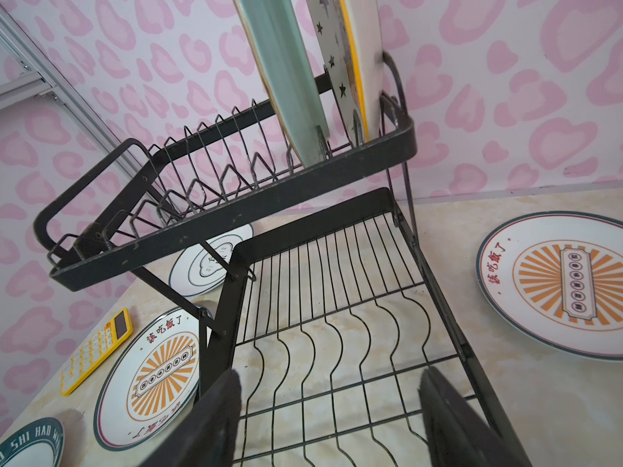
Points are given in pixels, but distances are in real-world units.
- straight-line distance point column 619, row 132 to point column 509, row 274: 234 millimetres
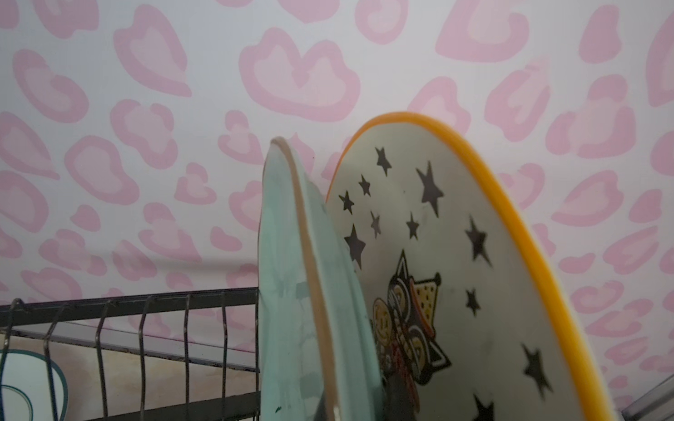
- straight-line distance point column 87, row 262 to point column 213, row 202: 204 millimetres
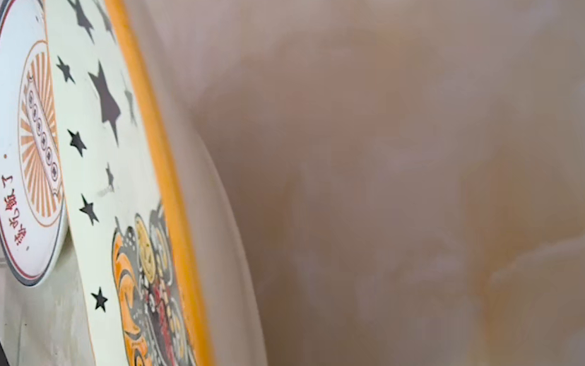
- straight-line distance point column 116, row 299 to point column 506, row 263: 121 millimetres
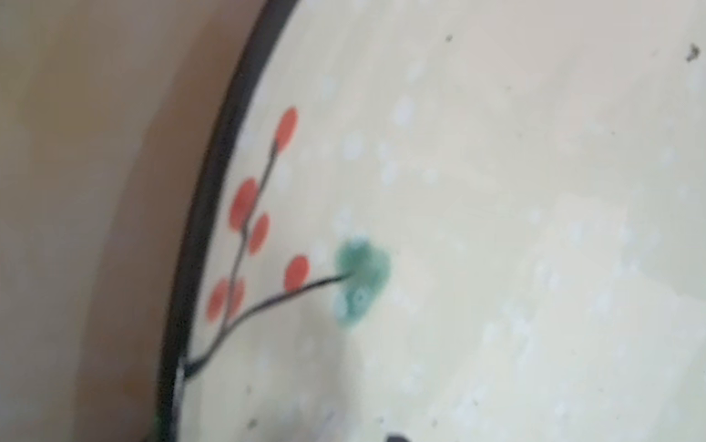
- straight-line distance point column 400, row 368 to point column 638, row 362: 82 millimetres
